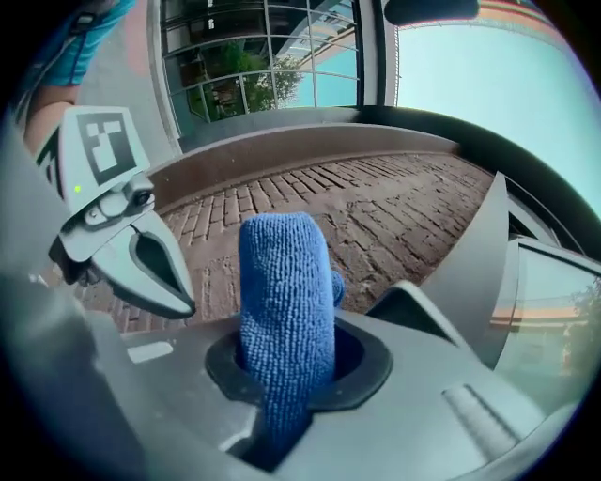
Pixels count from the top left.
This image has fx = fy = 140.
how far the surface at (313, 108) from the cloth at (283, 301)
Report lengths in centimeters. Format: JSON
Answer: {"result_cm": 467.3}
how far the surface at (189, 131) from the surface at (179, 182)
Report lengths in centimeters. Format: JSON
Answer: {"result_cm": 362.8}
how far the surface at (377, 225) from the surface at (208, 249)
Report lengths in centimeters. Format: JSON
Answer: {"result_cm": 53.7}
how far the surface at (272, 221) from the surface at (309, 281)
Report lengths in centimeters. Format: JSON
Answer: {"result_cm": 3.4}
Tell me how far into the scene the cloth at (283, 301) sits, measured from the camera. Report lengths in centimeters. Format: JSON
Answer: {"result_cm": 6.0}
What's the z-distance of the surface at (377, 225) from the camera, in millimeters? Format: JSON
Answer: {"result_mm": 410}
